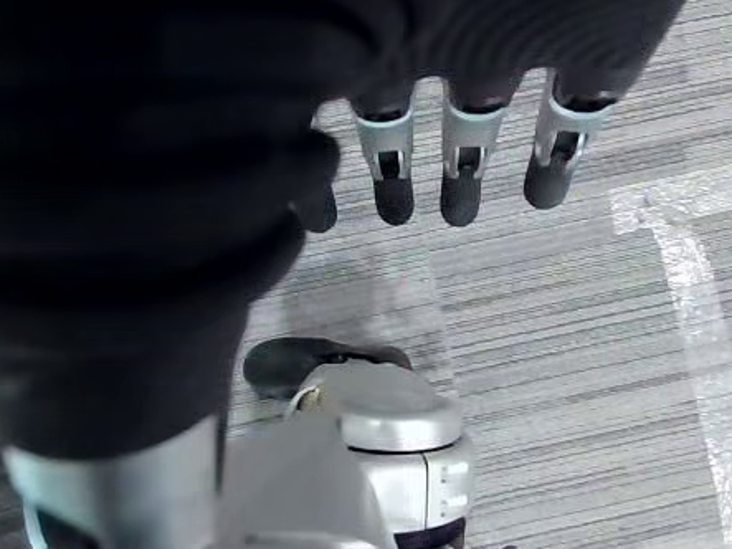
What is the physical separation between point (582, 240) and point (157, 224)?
68.7cm

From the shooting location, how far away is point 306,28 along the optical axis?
59 millimetres

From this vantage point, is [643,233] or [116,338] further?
[643,233]

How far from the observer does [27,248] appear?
2.78 inches

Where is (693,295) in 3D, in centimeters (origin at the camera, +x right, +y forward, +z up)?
(42.5, 67.1, -2.7)

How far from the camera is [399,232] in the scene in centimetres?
67.7

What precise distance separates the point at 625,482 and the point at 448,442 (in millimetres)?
497

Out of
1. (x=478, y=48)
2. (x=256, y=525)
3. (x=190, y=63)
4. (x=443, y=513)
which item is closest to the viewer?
(x=190, y=63)

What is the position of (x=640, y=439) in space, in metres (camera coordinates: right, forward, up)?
(0.351, 0.661, -0.210)

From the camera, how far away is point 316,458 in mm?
221

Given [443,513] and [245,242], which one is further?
[443,513]

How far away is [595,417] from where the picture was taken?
2.174 feet

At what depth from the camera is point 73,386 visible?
0.079 metres

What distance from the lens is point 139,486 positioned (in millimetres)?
96

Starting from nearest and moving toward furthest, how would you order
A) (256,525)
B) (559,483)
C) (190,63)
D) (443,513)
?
(190,63) → (256,525) → (443,513) → (559,483)

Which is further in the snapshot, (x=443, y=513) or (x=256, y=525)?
(x=443, y=513)

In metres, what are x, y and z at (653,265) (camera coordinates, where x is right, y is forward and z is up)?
(0.375, 0.674, 0.012)

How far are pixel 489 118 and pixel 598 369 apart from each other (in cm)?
60.2

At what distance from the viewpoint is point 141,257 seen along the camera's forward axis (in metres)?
0.066

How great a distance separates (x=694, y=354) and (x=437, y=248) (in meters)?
0.359

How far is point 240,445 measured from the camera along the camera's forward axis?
0.223 metres

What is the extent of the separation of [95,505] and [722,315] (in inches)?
30.26

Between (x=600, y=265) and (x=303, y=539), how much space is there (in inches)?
24.17
